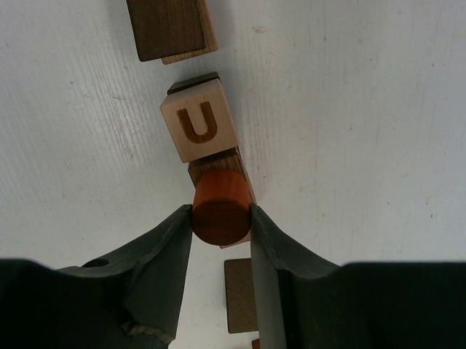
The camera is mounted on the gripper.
Question: Does the flat block located at 237,169 appear to the left or to the right of the dark block located at 166,27 in the frame?
Answer: right

Question: Work out the camera-relative left/right, up/down and forward/back move that takes the flat block located at 237,169 to the spot where the cylinder located at 220,206 is.
Answer: 0.8 cm to the left, 1.8 cm down, 2.8 cm back

Question: Is the cylinder wider than 4 cm across?
Answer: no

Question: Tell me whether the dark block located at 166,27 needs to go down or up in the image to reach the flat block located at 237,169.
Answer: down

Question: On screen, is the lettered cube located at 198,129 positioned down or up compared with the dark block located at 166,27?
Answer: down

